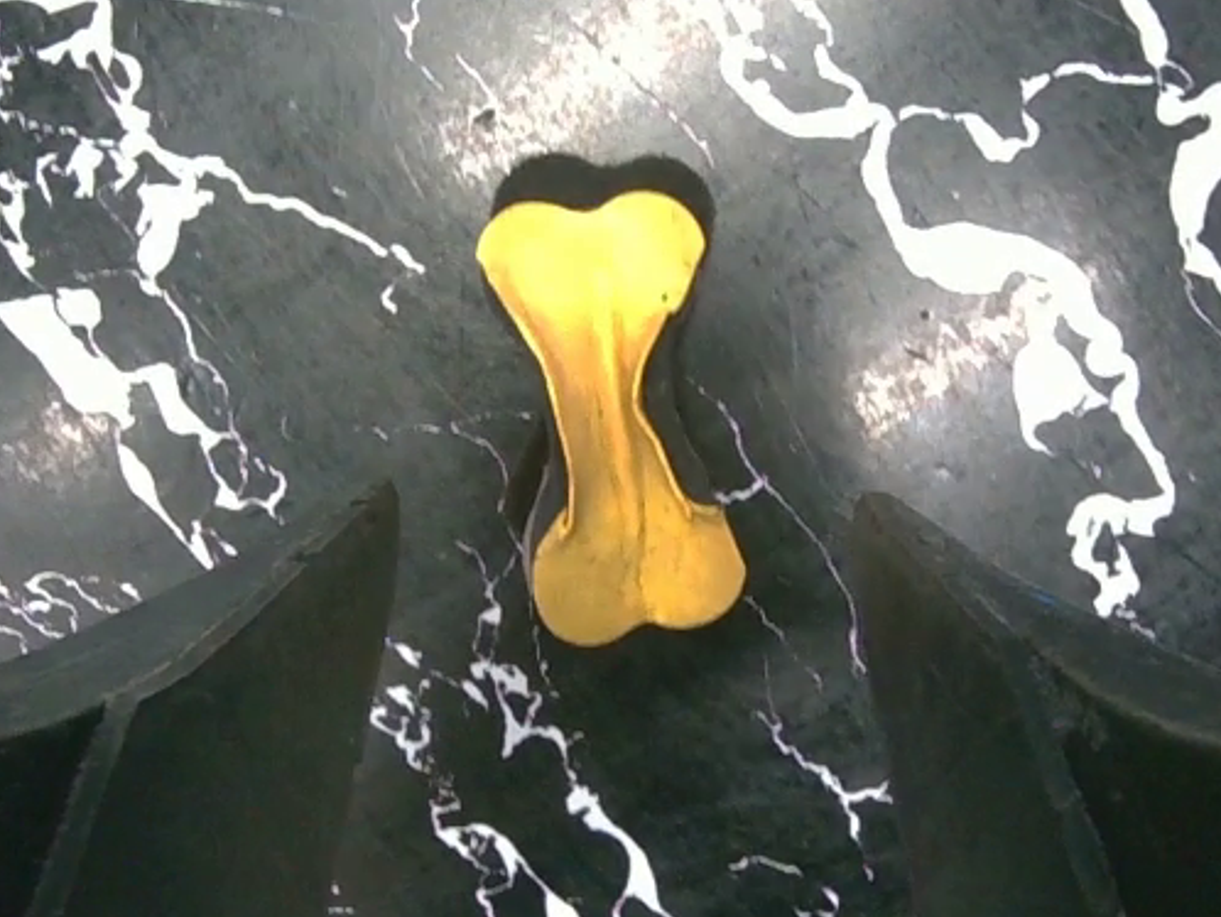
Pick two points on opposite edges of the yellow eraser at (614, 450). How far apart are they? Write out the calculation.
Actual size ≈ 8.2 cm
Endpoints: (587, 160), (632, 631)
Size in the image = √((632 - 587)² + (631 - 160)²) = 473 px
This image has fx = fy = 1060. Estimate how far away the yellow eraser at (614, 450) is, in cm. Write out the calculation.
Distance from the camera = focal length × actual size / size in the image = 1060 × 8.2 / 473 = 18.4 cm
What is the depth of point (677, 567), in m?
0.18
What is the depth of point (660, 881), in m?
0.21
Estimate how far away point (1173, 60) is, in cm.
18.0
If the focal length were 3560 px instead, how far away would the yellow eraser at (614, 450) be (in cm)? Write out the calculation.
Distance from the camera = focal length × actual size / size in the image = 3560 × 8.2 / 473 = 61.7 cm
